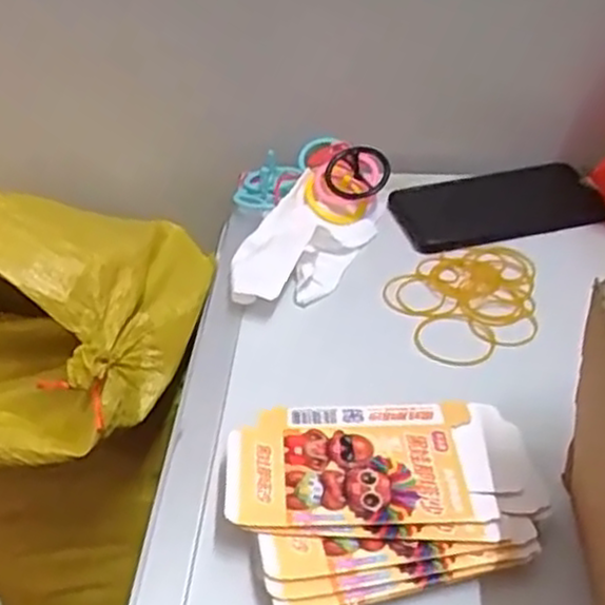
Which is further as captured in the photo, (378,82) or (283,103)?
(283,103)

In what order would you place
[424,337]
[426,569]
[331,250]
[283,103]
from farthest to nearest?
1. [283,103]
2. [331,250]
3. [424,337]
4. [426,569]

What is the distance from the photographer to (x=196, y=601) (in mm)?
394

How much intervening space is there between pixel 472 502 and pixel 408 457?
0.127 ft

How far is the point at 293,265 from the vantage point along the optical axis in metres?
0.552

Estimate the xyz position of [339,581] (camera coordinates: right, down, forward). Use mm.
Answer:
(17, 130, 363)

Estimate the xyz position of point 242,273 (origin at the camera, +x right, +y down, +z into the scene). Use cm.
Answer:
(-4.2, -2.1, 55.7)

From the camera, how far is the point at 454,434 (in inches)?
16.74

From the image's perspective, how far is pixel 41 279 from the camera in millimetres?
529

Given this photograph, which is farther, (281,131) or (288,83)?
(281,131)

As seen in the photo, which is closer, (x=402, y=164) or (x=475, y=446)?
(x=475, y=446)

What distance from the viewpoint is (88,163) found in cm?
83.8

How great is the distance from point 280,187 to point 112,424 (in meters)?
0.239

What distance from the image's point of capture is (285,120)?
684 millimetres

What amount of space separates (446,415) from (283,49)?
0.966 ft

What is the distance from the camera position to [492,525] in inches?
14.88

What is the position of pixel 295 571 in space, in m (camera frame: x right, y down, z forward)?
(-0.003, 0.127, 0.365)

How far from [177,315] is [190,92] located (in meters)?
0.209

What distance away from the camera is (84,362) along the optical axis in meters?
0.509

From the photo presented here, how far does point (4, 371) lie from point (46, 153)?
0.301m

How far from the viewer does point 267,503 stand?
38.7cm

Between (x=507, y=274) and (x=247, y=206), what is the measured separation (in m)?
0.211

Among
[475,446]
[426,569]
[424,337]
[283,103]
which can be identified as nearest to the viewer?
[426,569]
